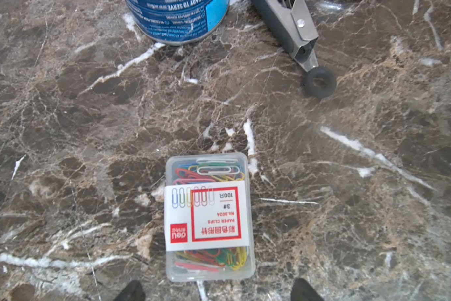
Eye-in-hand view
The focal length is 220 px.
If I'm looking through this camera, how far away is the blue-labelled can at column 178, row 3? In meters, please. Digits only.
0.144
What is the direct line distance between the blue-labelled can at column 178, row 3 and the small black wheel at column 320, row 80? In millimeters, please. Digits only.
112
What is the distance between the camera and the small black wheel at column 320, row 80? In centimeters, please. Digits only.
16.5
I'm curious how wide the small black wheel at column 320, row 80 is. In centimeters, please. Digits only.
2.4
